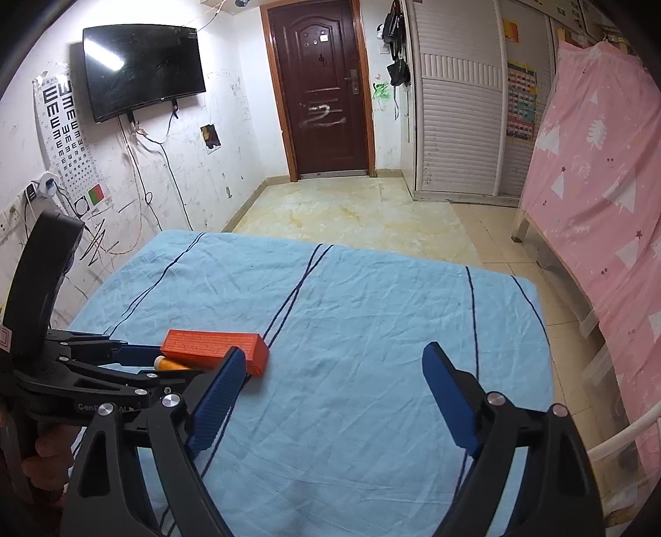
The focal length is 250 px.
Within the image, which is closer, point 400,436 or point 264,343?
point 400,436

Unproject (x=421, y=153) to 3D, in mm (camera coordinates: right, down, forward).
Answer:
(684, -981, 1674)

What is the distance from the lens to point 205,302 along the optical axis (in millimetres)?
245

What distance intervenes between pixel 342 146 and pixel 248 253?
2385mm

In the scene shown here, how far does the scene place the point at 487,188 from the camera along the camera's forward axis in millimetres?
1770

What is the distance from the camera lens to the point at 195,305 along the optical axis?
243 millimetres

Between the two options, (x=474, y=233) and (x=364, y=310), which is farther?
(x=474, y=233)

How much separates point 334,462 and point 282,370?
8.0 centimetres

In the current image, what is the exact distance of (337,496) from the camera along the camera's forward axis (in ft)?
0.362

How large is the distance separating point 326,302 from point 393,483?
0.158 meters

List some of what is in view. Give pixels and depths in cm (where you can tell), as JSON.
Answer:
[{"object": "pink patterned sheet", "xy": [599, 207]}, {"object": "brown door", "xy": [322, 91], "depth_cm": 190.5}, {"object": "wall TV", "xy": [141, 70]}, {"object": "orange box", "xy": [215, 349], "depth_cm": 17.2}, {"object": "tiled floor", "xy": [351, 211], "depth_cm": 190.5}, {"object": "spool", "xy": [167, 364]}]

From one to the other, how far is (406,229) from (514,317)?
5.106ft

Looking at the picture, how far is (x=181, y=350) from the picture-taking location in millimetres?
173

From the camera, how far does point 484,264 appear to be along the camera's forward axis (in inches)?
52.04

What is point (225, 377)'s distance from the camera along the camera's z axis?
9.0cm

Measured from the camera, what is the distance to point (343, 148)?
2292 millimetres

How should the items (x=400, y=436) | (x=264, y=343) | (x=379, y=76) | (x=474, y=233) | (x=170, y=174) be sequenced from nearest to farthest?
1. (x=400, y=436)
2. (x=264, y=343)
3. (x=170, y=174)
4. (x=474, y=233)
5. (x=379, y=76)

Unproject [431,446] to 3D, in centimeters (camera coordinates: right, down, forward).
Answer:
(6.3, 10.4, 12.7)
